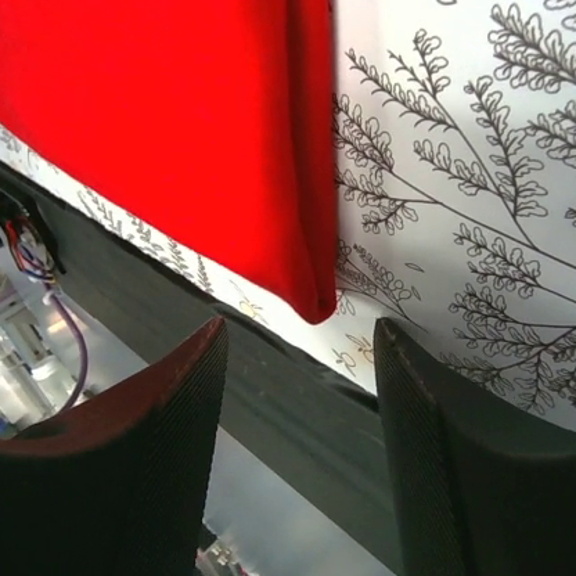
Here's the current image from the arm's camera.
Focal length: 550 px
- Is the red cloth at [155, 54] positioned less than 20 centimetres from the arm's fingertips?
- yes
